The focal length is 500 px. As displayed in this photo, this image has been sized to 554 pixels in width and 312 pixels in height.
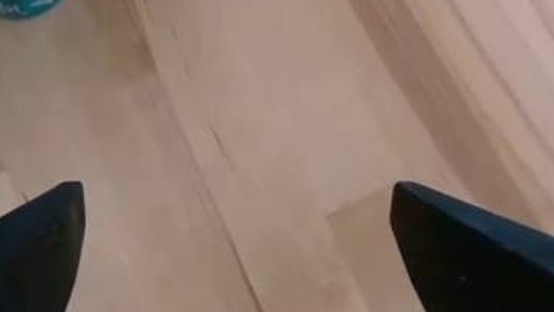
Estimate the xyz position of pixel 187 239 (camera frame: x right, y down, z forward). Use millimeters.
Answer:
(-44, 40, 241)

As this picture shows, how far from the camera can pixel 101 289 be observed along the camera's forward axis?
0.763ft

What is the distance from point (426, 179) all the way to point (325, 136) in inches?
2.09

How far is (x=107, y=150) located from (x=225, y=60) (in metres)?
0.08

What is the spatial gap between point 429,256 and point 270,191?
0.503 ft

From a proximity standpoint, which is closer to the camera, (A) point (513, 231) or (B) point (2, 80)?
(A) point (513, 231)

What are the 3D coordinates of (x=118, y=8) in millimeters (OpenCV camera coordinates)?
(-87, -81, 259)

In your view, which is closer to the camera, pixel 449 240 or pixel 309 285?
pixel 449 240

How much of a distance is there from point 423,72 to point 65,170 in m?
0.19

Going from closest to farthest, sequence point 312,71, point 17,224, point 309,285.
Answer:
point 17,224 → point 309,285 → point 312,71

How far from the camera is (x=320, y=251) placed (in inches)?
9.75

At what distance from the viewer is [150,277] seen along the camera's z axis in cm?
23.6

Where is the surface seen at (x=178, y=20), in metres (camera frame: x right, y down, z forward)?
(-0.054, -0.074, 0.261)

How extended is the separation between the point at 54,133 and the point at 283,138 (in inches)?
4.66

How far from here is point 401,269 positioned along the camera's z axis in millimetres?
251

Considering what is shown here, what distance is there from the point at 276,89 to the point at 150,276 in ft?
0.37

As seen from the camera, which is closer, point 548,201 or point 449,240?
point 449,240

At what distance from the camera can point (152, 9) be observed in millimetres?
261

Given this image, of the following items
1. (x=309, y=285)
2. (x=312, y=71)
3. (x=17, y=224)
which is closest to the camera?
(x=17, y=224)

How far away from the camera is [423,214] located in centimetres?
10.1

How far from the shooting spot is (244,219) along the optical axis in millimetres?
246

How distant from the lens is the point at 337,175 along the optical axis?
0.26 m

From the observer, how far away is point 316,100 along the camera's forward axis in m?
0.26
